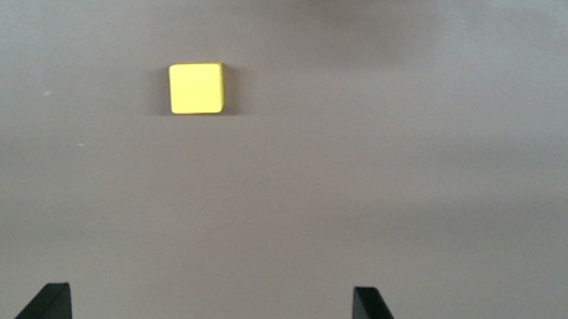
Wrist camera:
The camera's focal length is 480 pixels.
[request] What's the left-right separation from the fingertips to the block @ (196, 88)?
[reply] 1.5 in to the left.
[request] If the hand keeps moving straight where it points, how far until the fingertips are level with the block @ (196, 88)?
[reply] 12.9 in.
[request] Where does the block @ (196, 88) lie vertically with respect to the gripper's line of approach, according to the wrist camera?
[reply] 2.3 in up.
